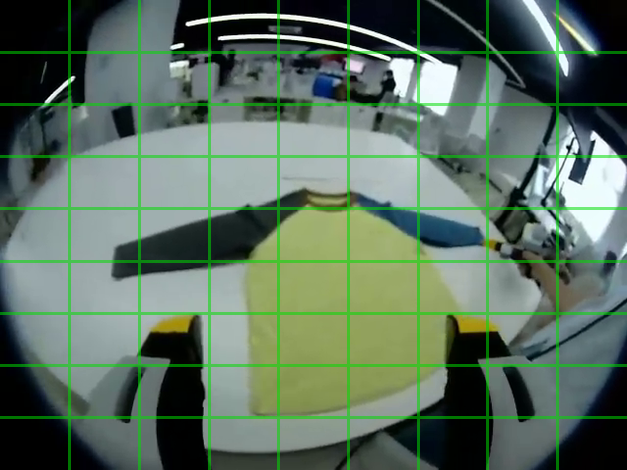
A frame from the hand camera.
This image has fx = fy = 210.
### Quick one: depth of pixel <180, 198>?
42.0 centimetres

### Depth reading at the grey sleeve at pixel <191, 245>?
32.7 centimetres

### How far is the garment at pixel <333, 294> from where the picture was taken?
31.3 centimetres

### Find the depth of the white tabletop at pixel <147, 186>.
43.4 centimetres

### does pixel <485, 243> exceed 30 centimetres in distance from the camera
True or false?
true

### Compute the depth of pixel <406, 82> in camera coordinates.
544.1 centimetres

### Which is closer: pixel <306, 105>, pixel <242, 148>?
pixel <242, 148>

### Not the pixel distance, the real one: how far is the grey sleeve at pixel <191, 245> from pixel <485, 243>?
71.1 centimetres

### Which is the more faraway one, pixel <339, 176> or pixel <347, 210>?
pixel <339, 176>

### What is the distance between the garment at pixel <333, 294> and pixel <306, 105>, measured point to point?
263.1 centimetres

